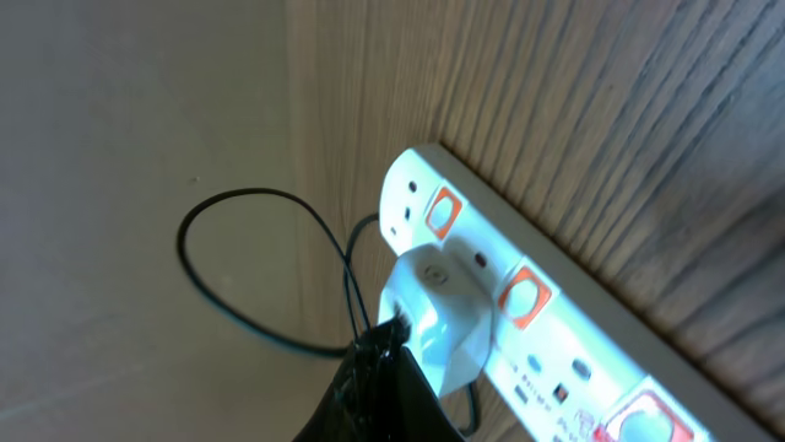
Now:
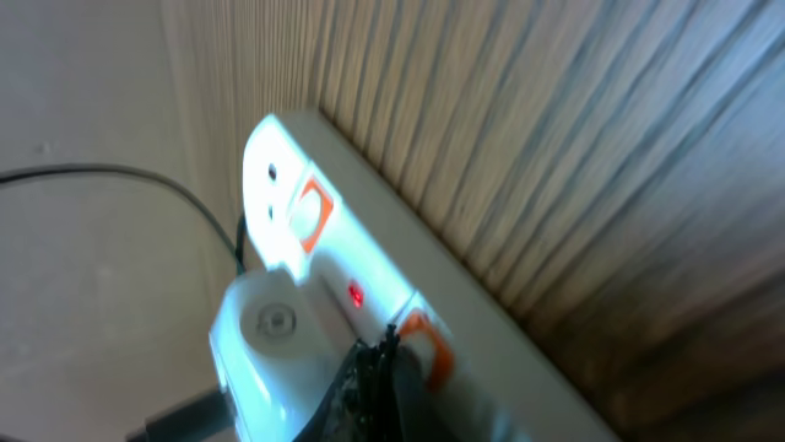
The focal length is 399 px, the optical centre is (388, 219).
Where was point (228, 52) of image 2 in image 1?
[356, 101]
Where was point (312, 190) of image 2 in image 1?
[445, 197]
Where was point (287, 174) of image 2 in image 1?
[426, 187]
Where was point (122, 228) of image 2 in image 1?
[241, 242]
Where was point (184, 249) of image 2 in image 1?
[285, 261]
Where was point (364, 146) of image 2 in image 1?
[477, 167]
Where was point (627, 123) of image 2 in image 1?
[650, 150]
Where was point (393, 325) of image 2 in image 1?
[509, 277]
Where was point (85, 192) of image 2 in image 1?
[219, 211]
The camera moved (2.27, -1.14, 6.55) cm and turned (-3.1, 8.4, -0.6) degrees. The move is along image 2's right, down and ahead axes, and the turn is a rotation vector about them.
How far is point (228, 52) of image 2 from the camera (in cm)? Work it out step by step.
Same point in image 1: (356, 101)
Lens distortion: small
Corrected for the turn = (356, 101) rotated by (3.1, -8.4, 0.6) degrees = (296, 73)
Disparity in x = 296 - 228 = 68 px
Pixels from centre = 296 - 388 = -92 px
Depth = (focal length · move right - pixels from centre · move ahead) / disparity = (399 · 2.27 - (-92) · 6.55) / 68 = (905.73 - (-602.6)) / 68 = 1508.33 / 68 = 22.2 cm
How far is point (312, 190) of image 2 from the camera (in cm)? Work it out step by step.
Same point in image 1: (445, 197)
Lens distortion: small
Corrected for the turn = (445, 197) rotated by (3.1, -8.4, 0.6) degrees = (387, 176)
Disparity in x = 387 - 312 = 75 px
Pixels from centre = 387 - 388 = -1 px
Depth = (focal length · move right - pixels from centre · move ahead) / disparity = (399 · 2.27 - (-1) · 6.55) / 75 = (905.73 - (-6.55)) / 75 = 912.28 / 75 = 12.2 cm
